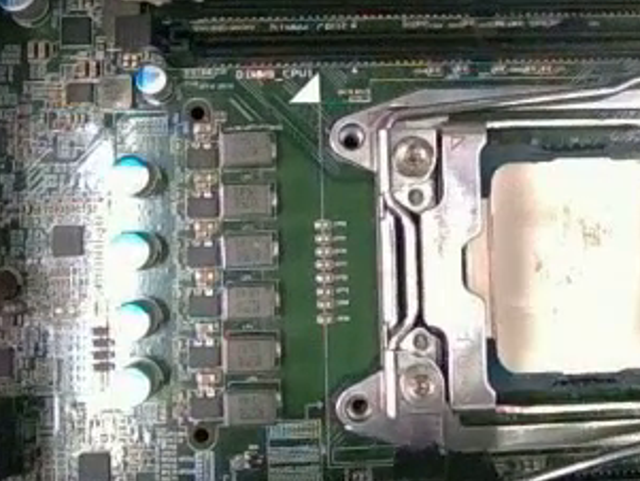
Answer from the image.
how far the cpu at (575, 269) from the surface at (453, 328)
Give it in meters. Digits only. Answer: 0.028
The surface at (328, 233) is how far from the camera? Give it in meters. Digits only. Answer: 0.180
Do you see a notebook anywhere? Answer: no
Along the viewing direction, how far away is the surface at (275, 405)? Give it in meters. Digits only. Answer: 0.177
